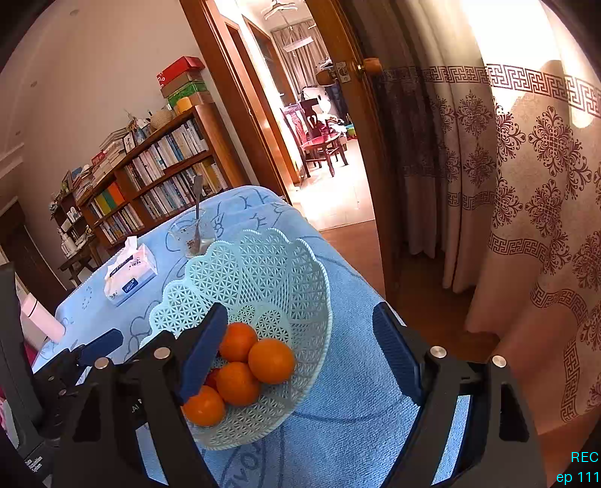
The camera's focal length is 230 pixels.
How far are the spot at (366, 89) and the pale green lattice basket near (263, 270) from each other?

61.1 centimeters

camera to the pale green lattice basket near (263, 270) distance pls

It's roughly 24.6 centimeters from the lens.

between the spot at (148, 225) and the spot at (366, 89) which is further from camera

My answer is the spot at (148, 225).

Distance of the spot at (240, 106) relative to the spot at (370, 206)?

My estimate is 124.9 centimeters.

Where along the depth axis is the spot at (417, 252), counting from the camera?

I'd estimate 104.4 centimeters.

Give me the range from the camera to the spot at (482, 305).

That's 54.4 centimeters.

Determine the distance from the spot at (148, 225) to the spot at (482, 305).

My estimate is 197.4 centimeters.

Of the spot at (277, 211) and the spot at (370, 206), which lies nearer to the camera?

The spot at (277, 211) is nearer.

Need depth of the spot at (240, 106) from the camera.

I'd say 113.1 centimeters.

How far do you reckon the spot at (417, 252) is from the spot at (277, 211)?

~92.0 centimeters

